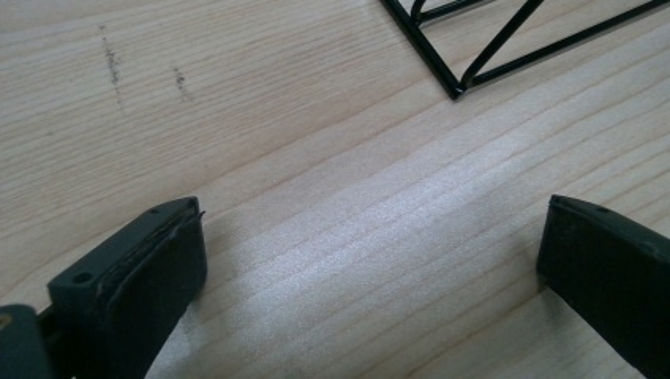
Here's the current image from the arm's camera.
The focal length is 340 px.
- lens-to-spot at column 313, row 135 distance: 11.4 cm
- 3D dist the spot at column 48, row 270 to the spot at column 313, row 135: 8.9 cm
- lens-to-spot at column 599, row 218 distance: 6.7 cm
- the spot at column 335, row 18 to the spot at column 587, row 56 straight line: 9.4 cm
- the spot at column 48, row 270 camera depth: 9.9 cm
